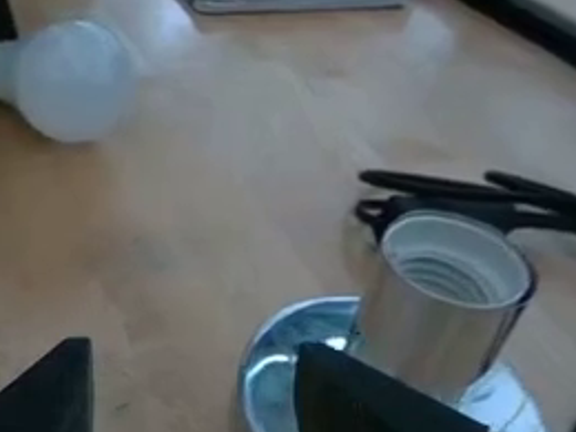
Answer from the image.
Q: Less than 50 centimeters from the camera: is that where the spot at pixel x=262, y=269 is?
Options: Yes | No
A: Yes
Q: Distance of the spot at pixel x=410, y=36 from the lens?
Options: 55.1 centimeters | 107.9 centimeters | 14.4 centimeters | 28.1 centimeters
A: 55.1 centimeters
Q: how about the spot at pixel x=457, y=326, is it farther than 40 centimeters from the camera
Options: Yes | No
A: No
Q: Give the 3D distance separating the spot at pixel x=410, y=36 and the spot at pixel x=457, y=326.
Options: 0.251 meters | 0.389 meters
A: 0.389 meters
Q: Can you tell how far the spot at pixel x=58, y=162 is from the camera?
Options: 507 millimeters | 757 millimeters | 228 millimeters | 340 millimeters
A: 340 millimeters
